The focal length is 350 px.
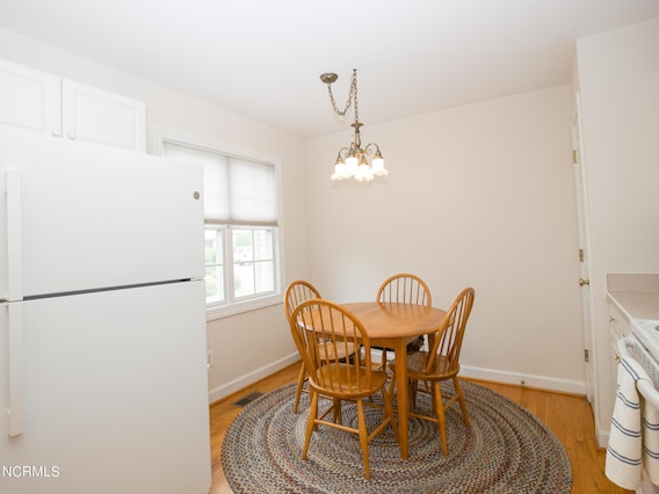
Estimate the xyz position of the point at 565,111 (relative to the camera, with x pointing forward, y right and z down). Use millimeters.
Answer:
(2793, 1865, -1069)

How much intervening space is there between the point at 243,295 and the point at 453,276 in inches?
77.2

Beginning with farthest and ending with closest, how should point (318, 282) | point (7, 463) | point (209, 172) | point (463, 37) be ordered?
point (318, 282), point (209, 172), point (463, 37), point (7, 463)

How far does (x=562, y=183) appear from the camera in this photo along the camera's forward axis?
2.82 metres

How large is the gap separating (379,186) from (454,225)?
2.77ft

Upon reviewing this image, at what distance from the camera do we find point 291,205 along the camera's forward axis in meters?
3.82

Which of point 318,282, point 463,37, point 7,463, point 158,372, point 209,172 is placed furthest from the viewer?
point 318,282

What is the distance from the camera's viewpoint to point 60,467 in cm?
124

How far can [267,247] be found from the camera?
3615 millimetres

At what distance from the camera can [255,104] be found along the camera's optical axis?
304 cm

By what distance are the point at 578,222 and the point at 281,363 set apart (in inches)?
115

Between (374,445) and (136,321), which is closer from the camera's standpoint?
(136,321)

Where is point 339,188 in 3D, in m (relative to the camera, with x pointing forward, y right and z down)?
(3.85, 0.11, -0.64)

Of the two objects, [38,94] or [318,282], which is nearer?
[38,94]

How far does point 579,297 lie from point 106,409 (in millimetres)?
3170

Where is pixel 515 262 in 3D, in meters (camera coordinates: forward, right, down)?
(3.00, 1.58, 0.13)

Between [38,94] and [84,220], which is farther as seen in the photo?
[38,94]

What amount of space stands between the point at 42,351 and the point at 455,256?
2.97m

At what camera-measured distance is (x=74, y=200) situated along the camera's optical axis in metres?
1.30

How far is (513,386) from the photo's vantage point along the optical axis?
9.69 ft

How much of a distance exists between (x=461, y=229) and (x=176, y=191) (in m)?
2.48

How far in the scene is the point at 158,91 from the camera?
2596 mm

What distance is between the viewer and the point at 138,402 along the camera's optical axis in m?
1.46
